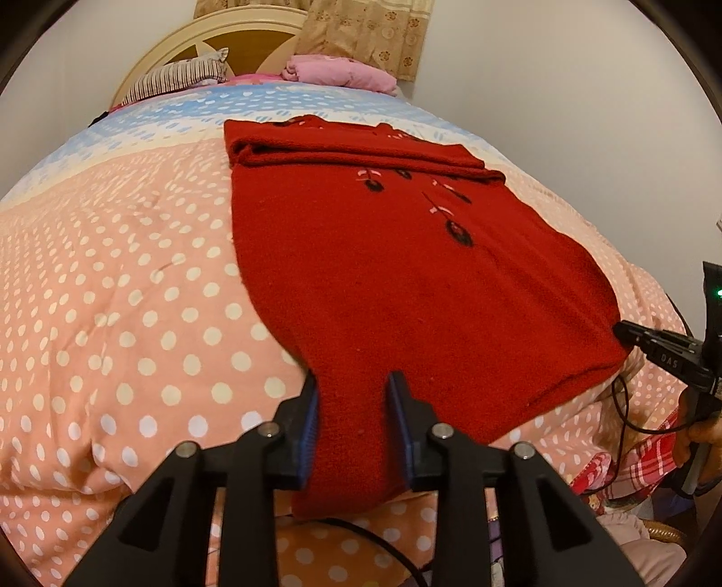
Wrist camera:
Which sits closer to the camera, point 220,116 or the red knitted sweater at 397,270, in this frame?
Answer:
The red knitted sweater at 397,270
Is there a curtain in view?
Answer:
Yes, behind the headboard.
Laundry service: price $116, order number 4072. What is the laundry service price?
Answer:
The laundry service price is $116.
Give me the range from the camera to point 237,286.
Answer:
5.5 in
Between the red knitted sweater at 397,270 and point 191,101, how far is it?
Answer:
36.2 in
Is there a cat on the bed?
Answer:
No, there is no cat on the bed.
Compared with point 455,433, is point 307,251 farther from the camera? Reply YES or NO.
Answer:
YES
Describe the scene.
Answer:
A bed with polka-dot bedding has a red knitted item spread on it, with pillows and a curved headboard at the far end. Black gripper fingers reach in from the bottom of the view. At the right, a hand holds another black gripper that touches the red fabric.
